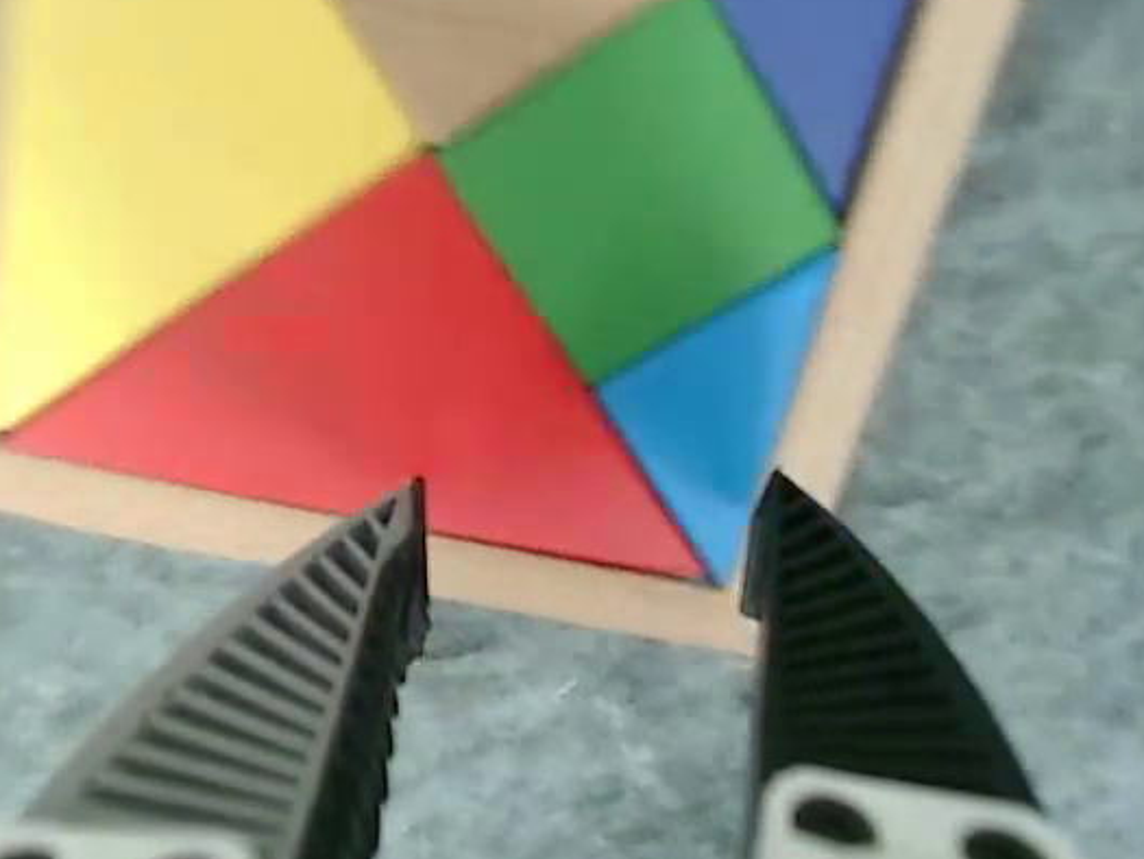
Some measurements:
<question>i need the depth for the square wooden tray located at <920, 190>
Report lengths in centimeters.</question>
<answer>11.7 centimeters</answer>
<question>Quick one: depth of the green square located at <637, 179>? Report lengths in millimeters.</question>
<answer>118 millimeters</answer>
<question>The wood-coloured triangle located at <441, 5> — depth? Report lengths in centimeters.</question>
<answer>11.3 centimeters</answer>
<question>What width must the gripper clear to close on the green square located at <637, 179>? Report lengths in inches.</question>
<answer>1.4 inches</answer>
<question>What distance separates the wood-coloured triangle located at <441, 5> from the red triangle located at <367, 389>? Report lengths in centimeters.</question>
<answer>4.8 centimeters</answer>
